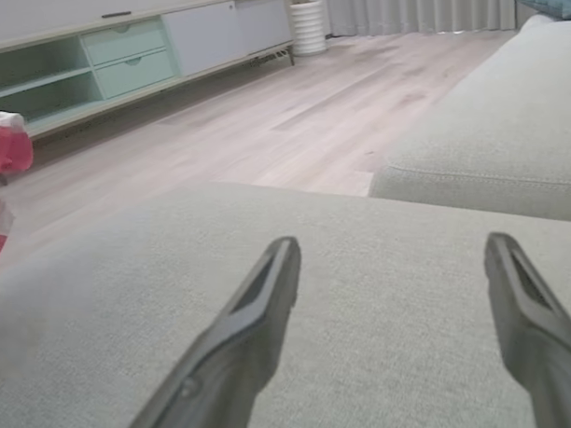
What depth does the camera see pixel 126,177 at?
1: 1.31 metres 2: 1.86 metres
2: 1.86 metres
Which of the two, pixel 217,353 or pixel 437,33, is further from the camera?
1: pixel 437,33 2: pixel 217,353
1: pixel 437,33
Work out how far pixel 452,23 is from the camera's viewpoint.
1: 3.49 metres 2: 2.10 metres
1: 3.49 metres
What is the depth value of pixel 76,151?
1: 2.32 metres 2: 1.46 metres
1: 2.32 metres
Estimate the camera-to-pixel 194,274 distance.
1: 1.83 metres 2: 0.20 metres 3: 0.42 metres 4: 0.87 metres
3: 0.42 metres
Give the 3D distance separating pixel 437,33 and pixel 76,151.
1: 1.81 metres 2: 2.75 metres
2: 2.75 metres
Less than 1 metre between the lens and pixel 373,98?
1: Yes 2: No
2: No
